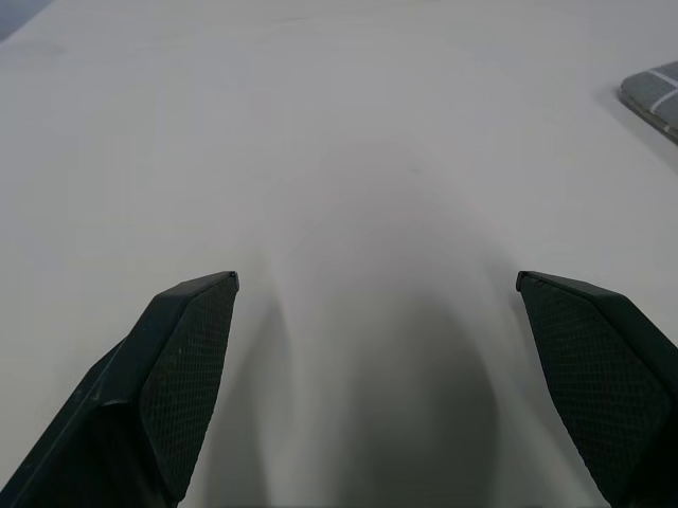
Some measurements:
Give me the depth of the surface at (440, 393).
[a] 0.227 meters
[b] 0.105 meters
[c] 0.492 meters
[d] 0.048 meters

b

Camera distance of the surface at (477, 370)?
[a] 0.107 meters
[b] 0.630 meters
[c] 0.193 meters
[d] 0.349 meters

a

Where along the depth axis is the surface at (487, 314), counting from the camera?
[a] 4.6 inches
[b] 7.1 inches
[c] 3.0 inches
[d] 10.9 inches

a

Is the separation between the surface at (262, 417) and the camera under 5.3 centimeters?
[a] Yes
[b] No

b

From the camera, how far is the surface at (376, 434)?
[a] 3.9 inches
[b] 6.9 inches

a

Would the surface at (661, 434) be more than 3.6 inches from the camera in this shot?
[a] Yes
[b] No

b

